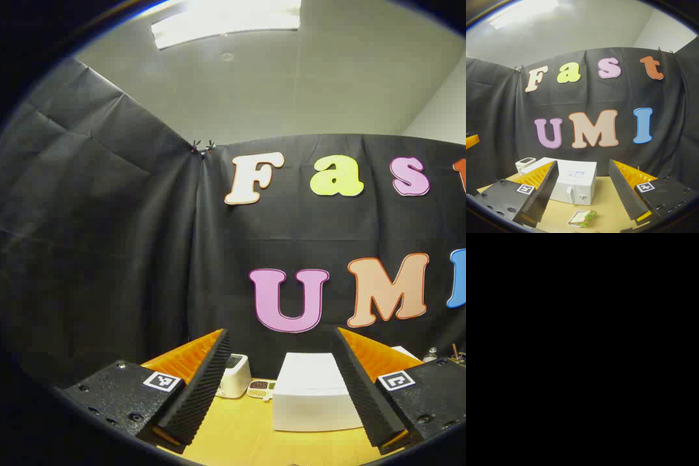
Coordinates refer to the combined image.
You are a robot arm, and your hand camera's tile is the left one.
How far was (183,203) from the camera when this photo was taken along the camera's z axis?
0.980m

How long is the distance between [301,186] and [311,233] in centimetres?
25.1

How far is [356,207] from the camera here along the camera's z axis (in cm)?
70.3

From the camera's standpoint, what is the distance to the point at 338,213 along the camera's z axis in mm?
730

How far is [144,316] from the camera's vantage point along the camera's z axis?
0.656 meters

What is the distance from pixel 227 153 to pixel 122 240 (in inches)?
30.82

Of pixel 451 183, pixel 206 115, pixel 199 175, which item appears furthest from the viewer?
pixel 206 115

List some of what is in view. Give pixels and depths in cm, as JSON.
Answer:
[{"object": "white toaster", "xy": [234, 376], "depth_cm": 56.1}, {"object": "microwave oven", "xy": [313, 392], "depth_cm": 31.7}]

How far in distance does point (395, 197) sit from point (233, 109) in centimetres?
240.1

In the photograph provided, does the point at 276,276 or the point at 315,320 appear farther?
the point at 276,276

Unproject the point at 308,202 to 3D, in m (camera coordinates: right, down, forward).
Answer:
(0.306, -0.147, 0.803)

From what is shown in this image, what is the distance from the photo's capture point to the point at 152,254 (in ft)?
2.496

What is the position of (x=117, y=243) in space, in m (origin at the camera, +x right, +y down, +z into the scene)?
(-0.396, 0.034, 0.620)

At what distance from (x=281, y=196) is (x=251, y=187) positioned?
164mm

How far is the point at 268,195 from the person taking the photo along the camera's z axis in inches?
35.35

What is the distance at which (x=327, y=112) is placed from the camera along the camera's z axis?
6.532ft

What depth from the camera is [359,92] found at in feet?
4.856

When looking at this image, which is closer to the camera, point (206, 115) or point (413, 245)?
point (413, 245)
